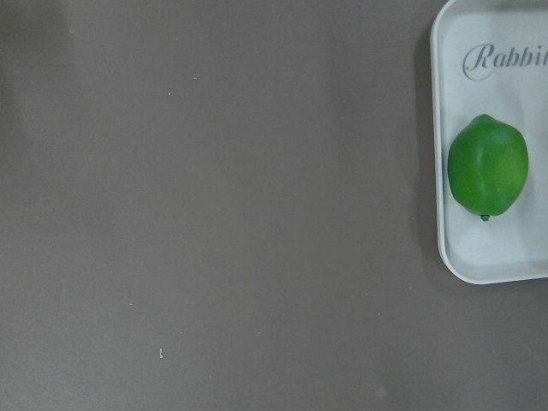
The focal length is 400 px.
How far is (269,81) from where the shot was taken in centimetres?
29.5

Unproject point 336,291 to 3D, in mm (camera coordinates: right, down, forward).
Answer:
(49, 66, 314)

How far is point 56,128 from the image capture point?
0.929 feet

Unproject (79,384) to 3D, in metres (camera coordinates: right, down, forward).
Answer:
(-0.147, 0.133, 0.300)

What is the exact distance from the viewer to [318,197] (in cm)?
30.6

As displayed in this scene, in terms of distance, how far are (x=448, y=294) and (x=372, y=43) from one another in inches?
8.13

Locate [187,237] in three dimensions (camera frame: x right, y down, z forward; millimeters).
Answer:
(-65, 22, 299)

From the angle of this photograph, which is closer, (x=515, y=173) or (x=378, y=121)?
(x=515, y=173)

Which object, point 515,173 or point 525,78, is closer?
point 515,173

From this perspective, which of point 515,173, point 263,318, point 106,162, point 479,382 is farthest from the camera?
point 479,382

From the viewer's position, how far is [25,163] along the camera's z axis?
283 mm

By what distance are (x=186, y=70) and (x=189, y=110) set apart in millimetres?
29

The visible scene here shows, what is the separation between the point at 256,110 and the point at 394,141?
109mm

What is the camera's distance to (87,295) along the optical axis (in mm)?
295

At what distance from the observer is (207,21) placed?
287mm

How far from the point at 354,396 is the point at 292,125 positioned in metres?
0.222

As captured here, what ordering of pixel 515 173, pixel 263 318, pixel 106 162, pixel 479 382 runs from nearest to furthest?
pixel 515 173
pixel 106 162
pixel 263 318
pixel 479 382

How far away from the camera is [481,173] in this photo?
268 millimetres

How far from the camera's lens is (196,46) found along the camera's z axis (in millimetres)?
288

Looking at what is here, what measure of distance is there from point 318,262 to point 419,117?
137 millimetres

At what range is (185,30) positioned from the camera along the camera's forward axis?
286 millimetres

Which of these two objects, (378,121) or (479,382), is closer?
(378,121)

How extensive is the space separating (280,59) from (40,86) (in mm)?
171
